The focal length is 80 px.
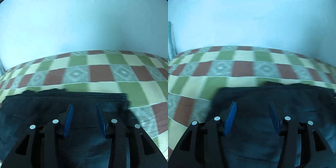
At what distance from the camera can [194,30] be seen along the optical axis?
1.390 feet

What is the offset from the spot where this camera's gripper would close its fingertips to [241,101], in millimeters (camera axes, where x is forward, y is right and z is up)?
(80, -29, -14)

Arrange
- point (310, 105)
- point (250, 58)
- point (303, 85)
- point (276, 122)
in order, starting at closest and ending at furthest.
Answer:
point (276, 122) → point (310, 105) → point (303, 85) → point (250, 58)

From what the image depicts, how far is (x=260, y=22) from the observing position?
1.359 feet

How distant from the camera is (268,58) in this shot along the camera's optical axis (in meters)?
0.402

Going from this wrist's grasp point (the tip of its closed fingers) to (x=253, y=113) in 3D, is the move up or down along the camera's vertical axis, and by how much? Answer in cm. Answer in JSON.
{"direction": "down", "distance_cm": 4.0}

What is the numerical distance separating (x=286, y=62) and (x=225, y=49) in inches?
14.86

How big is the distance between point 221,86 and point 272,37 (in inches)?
18.31

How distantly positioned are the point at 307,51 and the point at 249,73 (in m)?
0.558

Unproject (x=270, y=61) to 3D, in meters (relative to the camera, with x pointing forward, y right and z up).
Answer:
(0.386, 0.093, 0.116)

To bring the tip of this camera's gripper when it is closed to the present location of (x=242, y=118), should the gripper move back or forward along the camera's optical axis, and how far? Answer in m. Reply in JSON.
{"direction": "forward", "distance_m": 0.049}

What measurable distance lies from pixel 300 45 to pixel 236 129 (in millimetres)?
667

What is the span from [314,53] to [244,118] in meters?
0.750

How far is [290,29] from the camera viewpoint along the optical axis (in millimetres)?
424

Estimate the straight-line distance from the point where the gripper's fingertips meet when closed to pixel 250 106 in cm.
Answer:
7.4

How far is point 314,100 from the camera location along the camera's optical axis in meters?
0.217

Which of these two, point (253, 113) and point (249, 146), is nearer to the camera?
point (249, 146)

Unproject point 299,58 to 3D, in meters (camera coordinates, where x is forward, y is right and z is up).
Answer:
(0.442, 0.314, 0.170)

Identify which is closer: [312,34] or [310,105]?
[310,105]

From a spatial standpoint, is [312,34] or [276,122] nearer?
[276,122]

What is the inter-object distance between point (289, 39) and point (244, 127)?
598 mm

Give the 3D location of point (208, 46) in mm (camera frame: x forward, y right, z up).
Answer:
(522, -349, 302)

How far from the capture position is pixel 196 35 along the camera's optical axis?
1.494 ft

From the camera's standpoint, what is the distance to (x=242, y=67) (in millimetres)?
347

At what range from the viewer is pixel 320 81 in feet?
1.054

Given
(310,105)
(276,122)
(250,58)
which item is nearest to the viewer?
(276,122)

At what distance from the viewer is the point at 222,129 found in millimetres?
63
